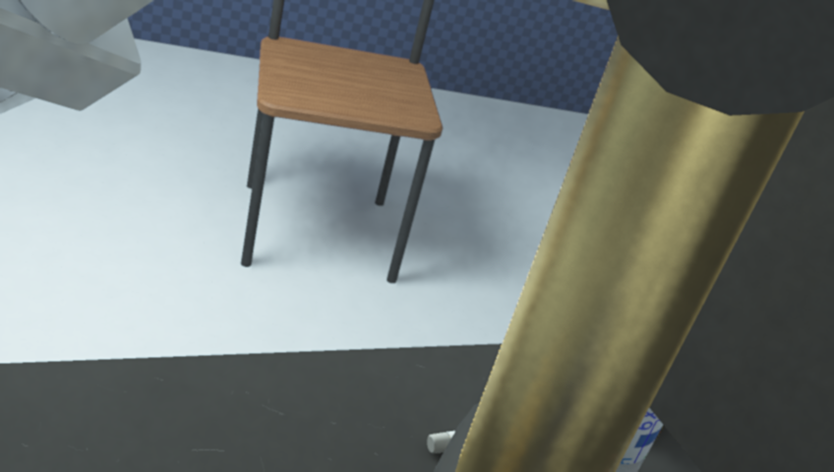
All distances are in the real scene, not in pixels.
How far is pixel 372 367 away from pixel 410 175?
6.851 feet

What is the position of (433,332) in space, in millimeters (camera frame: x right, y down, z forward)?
(40, 240, 2158)

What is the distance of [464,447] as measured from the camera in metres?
0.422

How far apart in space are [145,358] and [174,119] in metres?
2.187

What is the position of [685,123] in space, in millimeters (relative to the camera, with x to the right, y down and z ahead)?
(90, -38, 291)

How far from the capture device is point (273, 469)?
0.620 metres

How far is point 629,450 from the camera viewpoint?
641mm

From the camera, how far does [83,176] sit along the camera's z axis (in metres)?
2.369

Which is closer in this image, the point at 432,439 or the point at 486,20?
the point at 432,439

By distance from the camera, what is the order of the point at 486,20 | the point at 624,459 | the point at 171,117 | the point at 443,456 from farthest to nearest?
the point at 486,20
the point at 171,117
the point at 624,459
the point at 443,456

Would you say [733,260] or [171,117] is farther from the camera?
[171,117]

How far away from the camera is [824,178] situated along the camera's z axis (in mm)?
418

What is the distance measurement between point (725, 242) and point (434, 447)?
0.388m

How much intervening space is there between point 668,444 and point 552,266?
0.454 meters

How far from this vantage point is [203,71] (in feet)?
10.104

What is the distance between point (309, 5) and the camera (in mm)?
3178

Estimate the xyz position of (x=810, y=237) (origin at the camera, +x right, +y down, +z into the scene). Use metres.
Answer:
(0.193, 0.001, 0.426)

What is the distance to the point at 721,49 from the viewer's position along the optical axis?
0.263 m

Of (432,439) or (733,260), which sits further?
(432,439)

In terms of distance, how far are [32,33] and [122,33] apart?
7.3 cm

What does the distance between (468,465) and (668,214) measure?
0.561 ft

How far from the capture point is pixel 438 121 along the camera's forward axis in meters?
2.087

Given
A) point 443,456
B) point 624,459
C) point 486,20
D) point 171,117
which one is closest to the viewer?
point 443,456
